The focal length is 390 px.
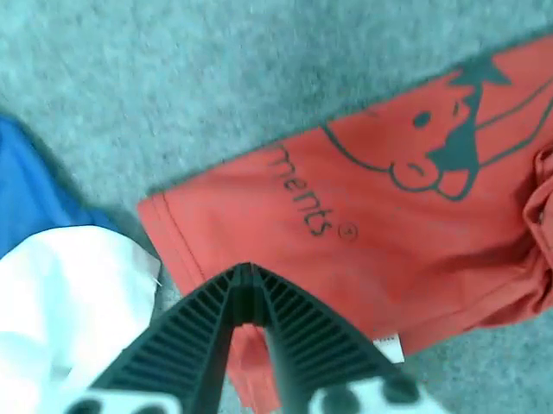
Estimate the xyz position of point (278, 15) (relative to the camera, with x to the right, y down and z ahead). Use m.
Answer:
(0.002, -0.110, 0.223)

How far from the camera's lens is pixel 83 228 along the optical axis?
21.4 cm

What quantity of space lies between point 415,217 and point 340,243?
0.04 metres

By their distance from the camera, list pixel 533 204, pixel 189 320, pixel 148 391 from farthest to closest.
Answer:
pixel 533 204, pixel 189 320, pixel 148 391

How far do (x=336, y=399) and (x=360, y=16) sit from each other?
0.689 ft

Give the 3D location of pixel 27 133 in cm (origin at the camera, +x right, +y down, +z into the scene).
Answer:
(-14.7, -4.5, 23.2)

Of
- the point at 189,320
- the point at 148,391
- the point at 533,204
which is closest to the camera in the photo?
the point at 148,391

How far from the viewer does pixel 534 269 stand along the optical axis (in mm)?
223

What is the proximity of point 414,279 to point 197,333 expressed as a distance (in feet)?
0.54

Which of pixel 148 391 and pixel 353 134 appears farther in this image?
pixel 353 134

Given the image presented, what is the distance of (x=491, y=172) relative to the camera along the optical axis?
0.22 meters

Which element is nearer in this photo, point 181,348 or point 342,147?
point 181,348

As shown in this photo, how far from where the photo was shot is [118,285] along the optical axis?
0.685ft

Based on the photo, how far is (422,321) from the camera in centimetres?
23.0

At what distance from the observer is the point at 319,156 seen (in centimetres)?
22.2

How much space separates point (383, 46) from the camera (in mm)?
222

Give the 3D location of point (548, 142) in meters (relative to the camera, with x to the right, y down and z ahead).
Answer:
(0.155, -0.037, 0.222)

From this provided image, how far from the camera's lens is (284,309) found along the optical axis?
0.353ft

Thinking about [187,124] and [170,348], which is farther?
[187,124]

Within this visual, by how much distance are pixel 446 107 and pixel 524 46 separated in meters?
0.06

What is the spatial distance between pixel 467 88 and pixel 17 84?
0.856 feet

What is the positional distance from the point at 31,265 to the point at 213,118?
12.6 centimetres

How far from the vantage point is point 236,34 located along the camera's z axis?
225 mm
